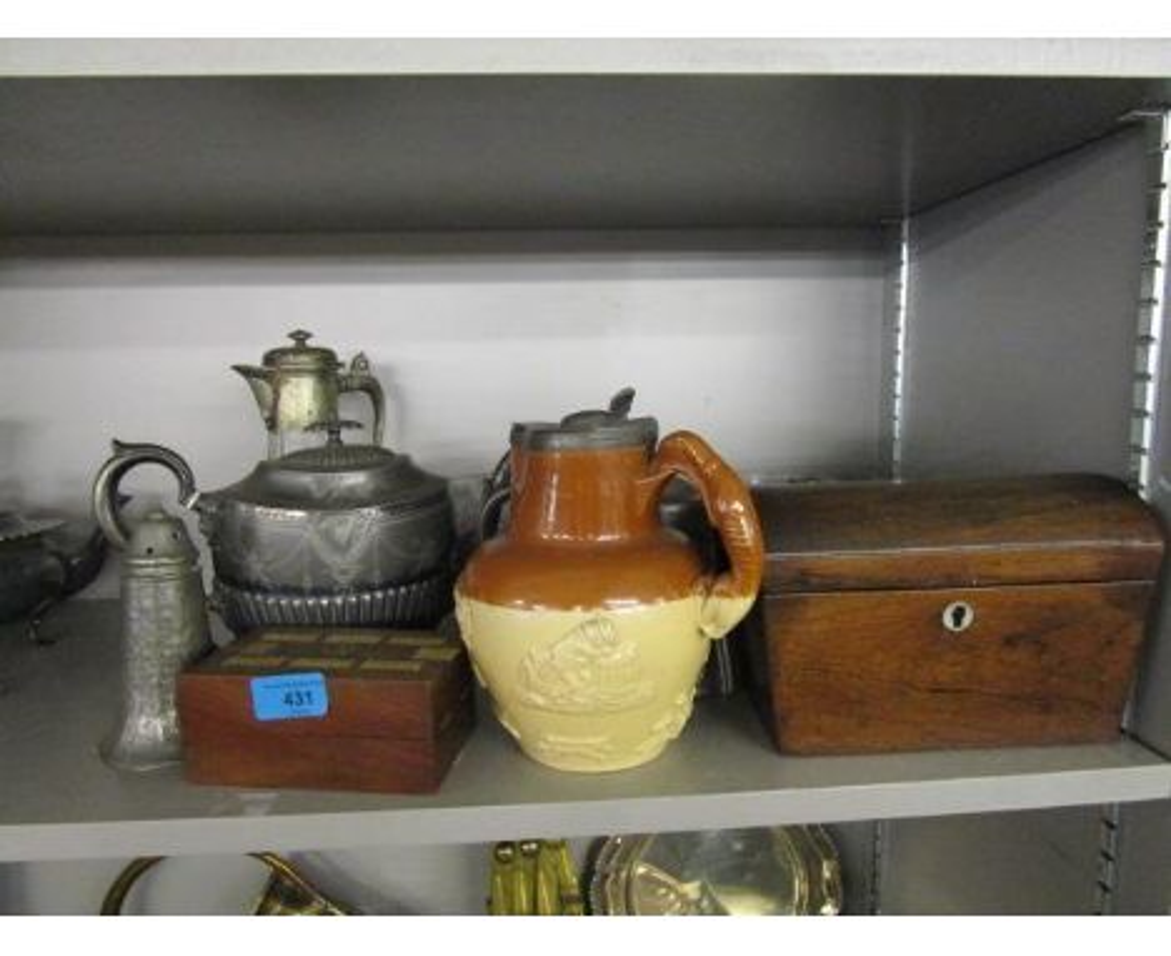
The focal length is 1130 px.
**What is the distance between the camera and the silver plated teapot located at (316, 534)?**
68.0 cm.

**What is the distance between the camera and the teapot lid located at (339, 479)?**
69.4 cm.

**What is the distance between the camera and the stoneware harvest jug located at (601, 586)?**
59.4 cm.

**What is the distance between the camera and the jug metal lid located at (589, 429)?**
62.1 cm.

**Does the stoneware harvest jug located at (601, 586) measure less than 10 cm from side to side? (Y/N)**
N

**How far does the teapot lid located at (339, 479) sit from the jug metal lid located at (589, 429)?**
Estimated: 17.3 cm.

